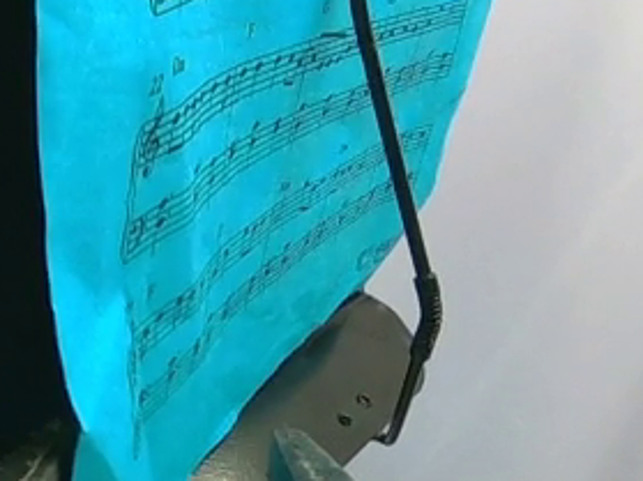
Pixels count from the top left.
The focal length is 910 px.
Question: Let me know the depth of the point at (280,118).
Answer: 0.180 metres

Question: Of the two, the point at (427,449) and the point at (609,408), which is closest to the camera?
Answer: the point at (609,408)

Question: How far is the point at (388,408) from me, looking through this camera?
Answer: 0.261 metres

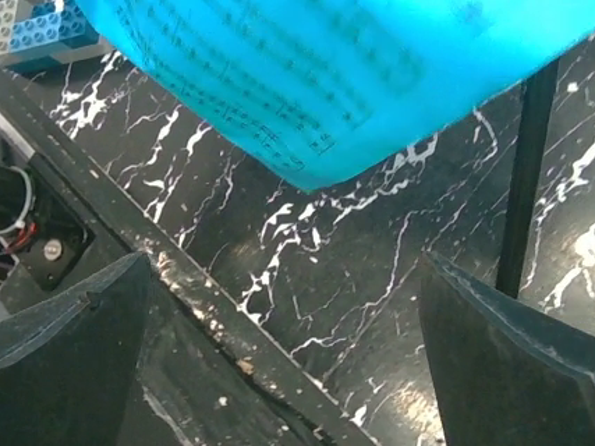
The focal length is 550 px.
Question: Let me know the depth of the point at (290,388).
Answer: 0.389 metres

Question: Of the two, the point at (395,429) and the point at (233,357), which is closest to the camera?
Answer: the point at (395,429)

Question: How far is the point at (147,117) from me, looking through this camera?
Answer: 0.484 metres

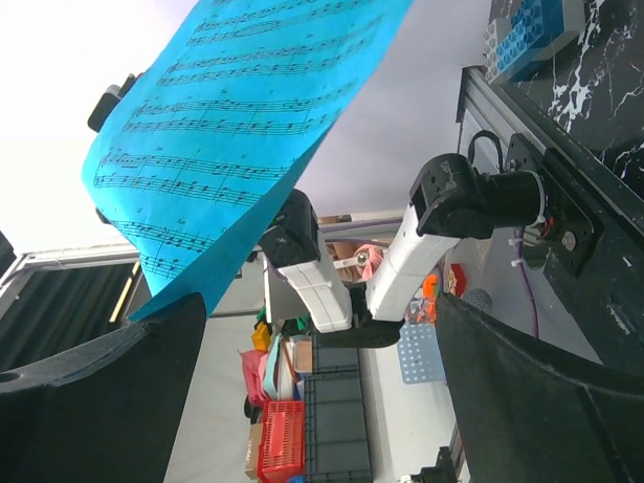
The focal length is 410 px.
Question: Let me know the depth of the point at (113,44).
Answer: 0.619 metres

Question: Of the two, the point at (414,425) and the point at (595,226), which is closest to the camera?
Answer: the point at (595,226)

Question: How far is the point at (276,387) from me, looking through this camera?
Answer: 2.527 metres

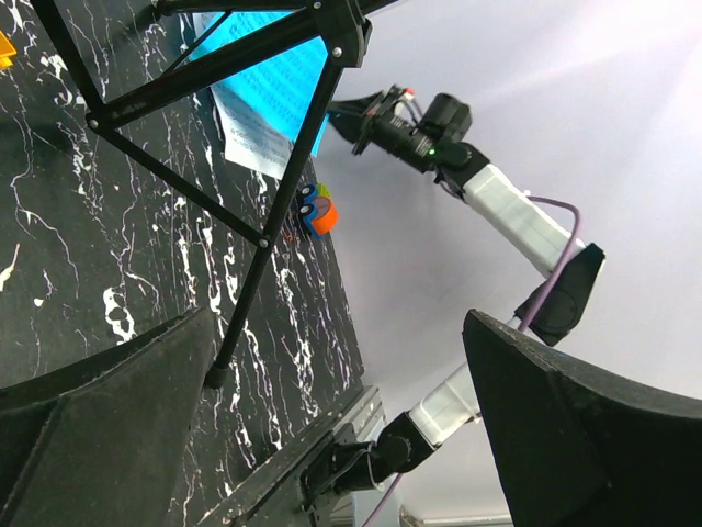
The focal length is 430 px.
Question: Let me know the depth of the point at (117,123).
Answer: 0.325 metres

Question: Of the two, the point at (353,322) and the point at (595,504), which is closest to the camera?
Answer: the point at (595,504)

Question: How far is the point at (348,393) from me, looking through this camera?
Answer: 0.750 metres

